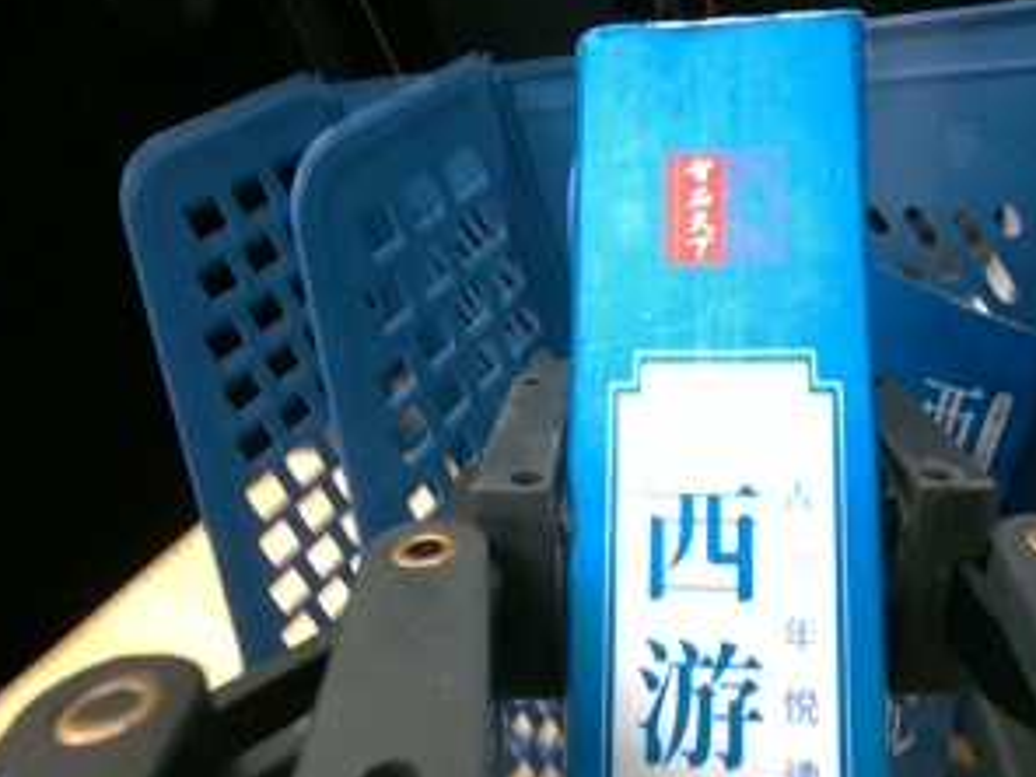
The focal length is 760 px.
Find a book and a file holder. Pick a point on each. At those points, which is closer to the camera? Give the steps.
Book: pixel (715, 295), depth ≈ 8.0 cm
File holder: pixel (421, 313), depth ≈ 21.7 cm
Depths: 8.0 < 21.7
Answer: book
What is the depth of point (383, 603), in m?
0.062
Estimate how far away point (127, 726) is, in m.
0.051
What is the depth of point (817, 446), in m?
0.077
